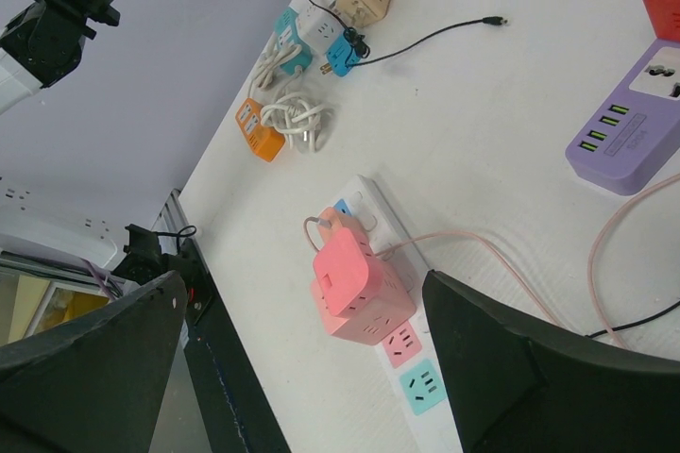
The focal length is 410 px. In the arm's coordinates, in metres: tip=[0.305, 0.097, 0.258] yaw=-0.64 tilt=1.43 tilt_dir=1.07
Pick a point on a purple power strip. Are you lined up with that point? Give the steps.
Purple power strip: at (640, 124)
Going straight down, the gripper lands at: (543, 354)
Gap right in the picture ≈ 0.108 m
Gap up in the picture ≈ 0.135 m
Picture right, in the arm's axes = (cos(yaw), sin(yaw)) = (cos(-0.64), sin(-0.64)) = (0.802, -0.597)
Picture up, in the arm's axes = (-sin(yaw), cos(yaw)) = (0.597, 0.802)
Move = gap right × picture right + gap up × picture up = 0.108 × (0.802, -0.597) + 0.135 × (0.597, 0.802) = (0.167, 0.044) m
Goal = tip + move = (0.305, 0.097) + (0.167, 0.044) = (0.472, 0.141) m
Distance to move = √(0.167² + 0.044²) = 0.173 m
Lined up (within 0.02 m)? 0.173 ≥ 0.02, so no
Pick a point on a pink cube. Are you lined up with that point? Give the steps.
Pink cube: at (348, 277)
Going straight down, the gripper lands at: (543, 354)
Gap right in the picture ≈ -0.094 m
Gap up in the picture ≈ 0.059 m
Picture right, in the arm's axes = (cos(yaw), sin(yaw)) = (cos(-0.64), sin(-0.64)) = (0.802, -0.597)
Picture up, in the arm's axes = (-sin(yaw), cos(yaw)) = (0.597, 0.802)
Move = gap right × picture right + gap up × picture up = -0.094 × (0.802, -0.597) + 0.059 × (0.597, 0.802) = (-0.040, 0.103) m
Goal = tip + move = (0.305, 0.097) + (-0.040, 0.103) = (0.265, 0.200) m
Distance to move = √((-0.040)² + 0.103²) = 0.110 m
Lined up (within 0.02 m)? 0.110 ≥ 0.02, so no
